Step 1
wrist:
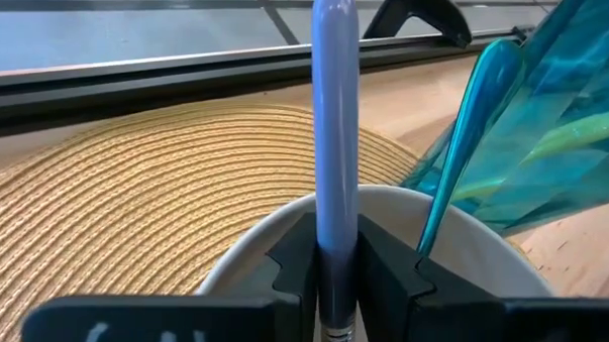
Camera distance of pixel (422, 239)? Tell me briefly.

Maybe 0.124 meters.

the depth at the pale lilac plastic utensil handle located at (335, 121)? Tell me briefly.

I'd estimate 0.073 meters.

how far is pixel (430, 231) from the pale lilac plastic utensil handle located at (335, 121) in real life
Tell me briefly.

They're about 0.072 meters apart.

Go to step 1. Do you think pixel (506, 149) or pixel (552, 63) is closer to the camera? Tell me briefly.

Pixel (552, 63) is the nearer one.

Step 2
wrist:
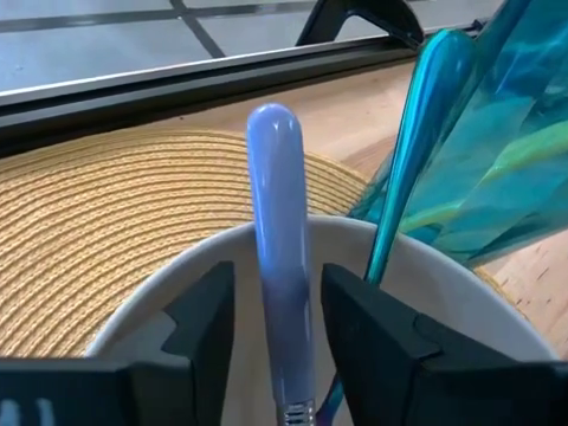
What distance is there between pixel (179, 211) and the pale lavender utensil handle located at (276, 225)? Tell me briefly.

Somewhere around 0.107 meters.

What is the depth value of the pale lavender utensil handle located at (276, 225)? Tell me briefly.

0.094 meters or so.

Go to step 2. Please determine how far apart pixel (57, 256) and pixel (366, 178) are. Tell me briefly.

Close to 0.185 meters.

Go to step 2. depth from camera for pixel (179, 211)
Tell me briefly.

0.188 meters or so.

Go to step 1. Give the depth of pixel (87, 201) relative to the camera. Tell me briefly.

About 0.154 meters.

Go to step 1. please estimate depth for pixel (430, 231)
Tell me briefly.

It's 0.122 meters away.

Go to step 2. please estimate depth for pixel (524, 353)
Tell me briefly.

That's 0.131 meters.

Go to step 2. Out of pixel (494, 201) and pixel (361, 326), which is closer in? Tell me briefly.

That's pixel (361, 326).

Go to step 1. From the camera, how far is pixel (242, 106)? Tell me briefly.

Its depth is about 0.217 meters.

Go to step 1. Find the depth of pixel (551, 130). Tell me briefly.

The camera is 0.134 meters from pixel (551, 130).

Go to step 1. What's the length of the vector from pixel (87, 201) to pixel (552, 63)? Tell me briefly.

I get 0.210 meters.

